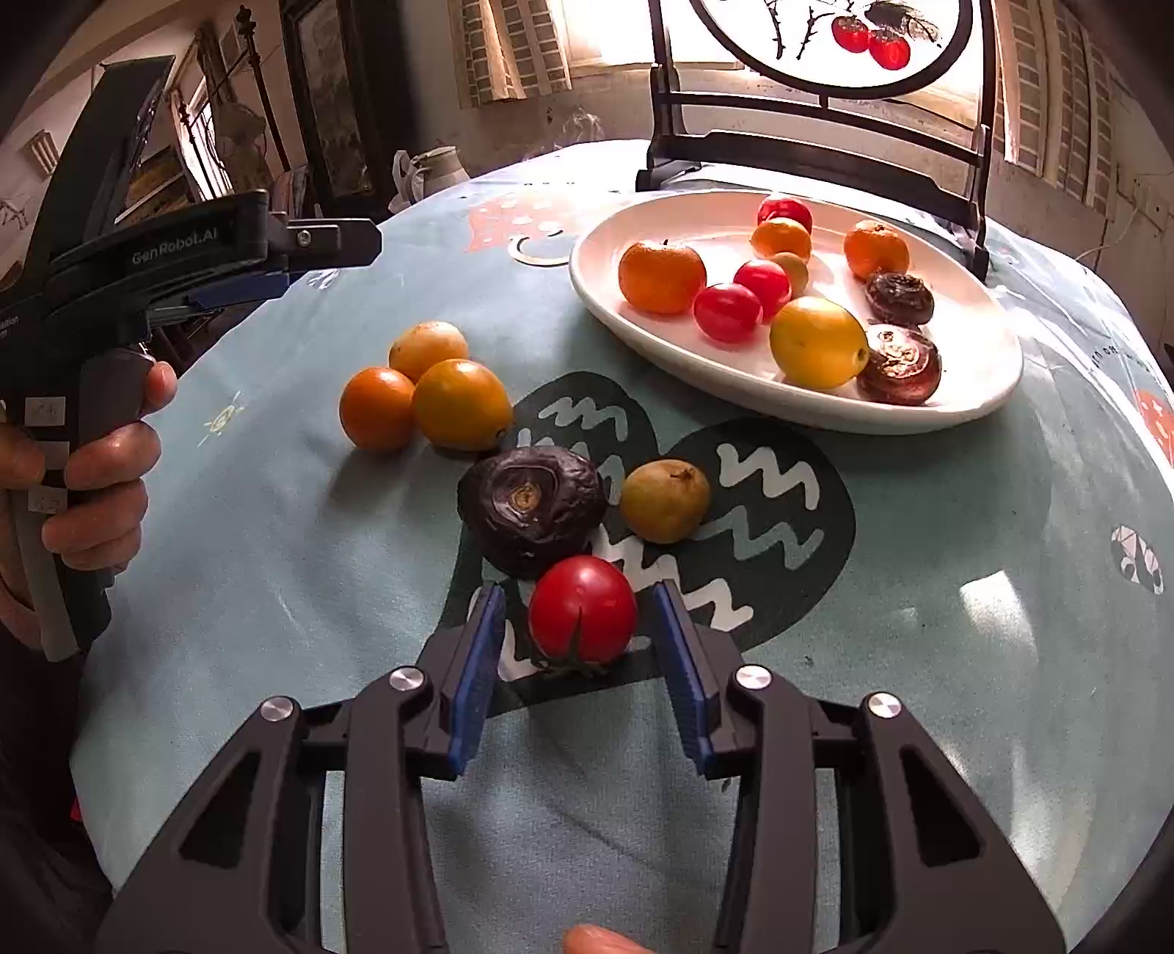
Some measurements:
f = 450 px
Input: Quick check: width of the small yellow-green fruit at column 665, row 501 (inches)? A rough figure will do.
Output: 1 in
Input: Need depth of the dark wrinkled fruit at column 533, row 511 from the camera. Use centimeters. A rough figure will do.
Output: 14 cm
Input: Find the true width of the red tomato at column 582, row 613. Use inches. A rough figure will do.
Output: 1 in
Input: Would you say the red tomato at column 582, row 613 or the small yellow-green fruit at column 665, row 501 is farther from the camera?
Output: the small yellow-green fruit
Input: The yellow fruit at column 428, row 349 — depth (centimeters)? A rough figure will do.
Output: 19 cm
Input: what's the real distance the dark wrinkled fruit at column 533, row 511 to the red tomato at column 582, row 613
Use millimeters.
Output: 40 mm
